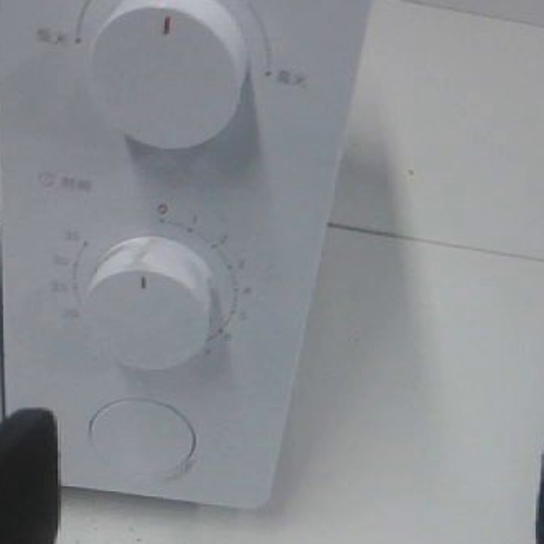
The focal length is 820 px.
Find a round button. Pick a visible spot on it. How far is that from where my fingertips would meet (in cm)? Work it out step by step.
Where the fingertips would meet: pixel (309, 473), depth: about 12.0 cm
Round button: pixel (142, 439), depth: about 27.1 cm
Forward = object depth - fingertip depth = 27.1 - 12.0 = 15.1 cm
Right of the fingertips: about -5.5 cm
Down from the fingertips: about 2.8 cm
Straight-line distance = sqrt(forward^2 + right^2 + down^2) = sqrt(15.1^2 + (-5.5)^2 + 2.8^2) = 16.3 cm
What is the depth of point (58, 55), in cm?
20.6
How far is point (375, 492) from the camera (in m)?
0.325
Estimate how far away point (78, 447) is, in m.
0.273
